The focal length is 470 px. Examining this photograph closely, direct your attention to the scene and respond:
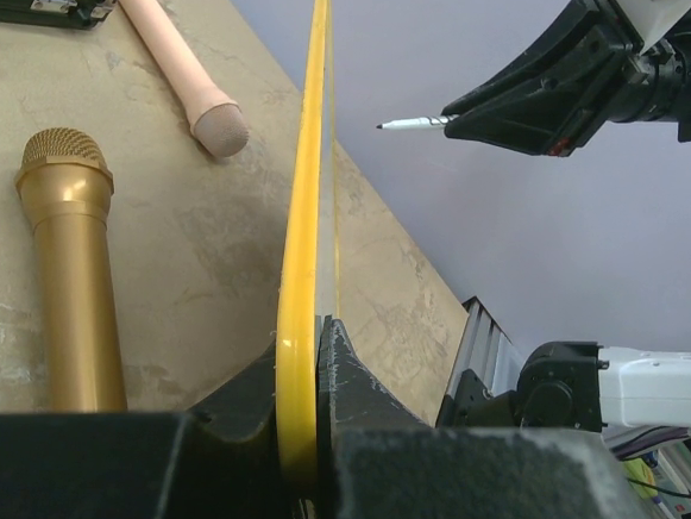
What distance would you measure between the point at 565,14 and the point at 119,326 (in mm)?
351

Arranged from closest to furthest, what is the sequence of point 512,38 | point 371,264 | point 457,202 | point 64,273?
point 64,273 < point 371,264 < point 512,38 < point 457,202

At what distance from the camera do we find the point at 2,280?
23.5 cm

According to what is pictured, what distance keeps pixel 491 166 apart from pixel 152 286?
1.713 feet

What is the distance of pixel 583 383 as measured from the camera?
39.3 cm

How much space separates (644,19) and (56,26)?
1.398ft

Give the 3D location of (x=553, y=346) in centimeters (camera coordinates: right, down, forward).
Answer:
(19.6, 8.2, 43.6)

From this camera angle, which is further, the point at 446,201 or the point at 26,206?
the point at 446,201

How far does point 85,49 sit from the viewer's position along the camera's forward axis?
1.249ft

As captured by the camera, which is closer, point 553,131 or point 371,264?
point 553,131

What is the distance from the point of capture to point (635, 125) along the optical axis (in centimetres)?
59.2

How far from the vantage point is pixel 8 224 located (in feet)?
0.831

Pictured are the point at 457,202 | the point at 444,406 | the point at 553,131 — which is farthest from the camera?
the point at 457,202

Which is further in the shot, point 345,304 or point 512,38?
point 512,38

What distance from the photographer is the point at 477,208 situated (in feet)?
2.284

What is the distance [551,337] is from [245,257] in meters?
0.541

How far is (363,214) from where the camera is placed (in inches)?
24.30

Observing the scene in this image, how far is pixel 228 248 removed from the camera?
379mm

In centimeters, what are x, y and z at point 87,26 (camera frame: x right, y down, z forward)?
(-21.8, -19.7, 38.4)

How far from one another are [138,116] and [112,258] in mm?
155

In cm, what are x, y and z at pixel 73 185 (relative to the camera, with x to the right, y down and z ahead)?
(-14.8, -4.0, 24.8)

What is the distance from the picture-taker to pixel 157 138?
387 mm

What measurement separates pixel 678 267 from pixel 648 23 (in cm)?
46.7
